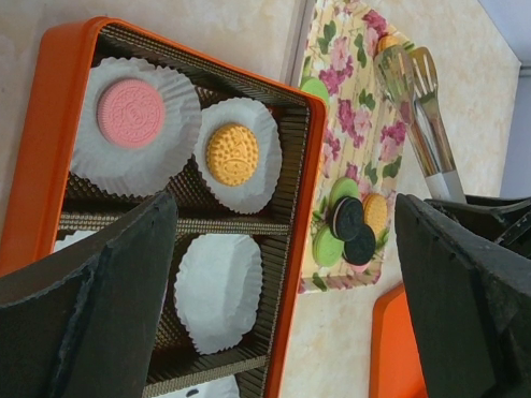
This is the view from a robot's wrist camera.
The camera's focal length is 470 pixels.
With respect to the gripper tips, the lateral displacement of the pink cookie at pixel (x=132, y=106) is 10 centimetres left.
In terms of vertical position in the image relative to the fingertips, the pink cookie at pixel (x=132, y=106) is further up.
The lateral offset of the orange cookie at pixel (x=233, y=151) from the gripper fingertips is 4 centimetres left.
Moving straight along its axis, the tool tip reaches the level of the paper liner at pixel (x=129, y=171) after 10 centimetres.
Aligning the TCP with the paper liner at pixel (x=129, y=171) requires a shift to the left.
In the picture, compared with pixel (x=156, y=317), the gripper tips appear higher.
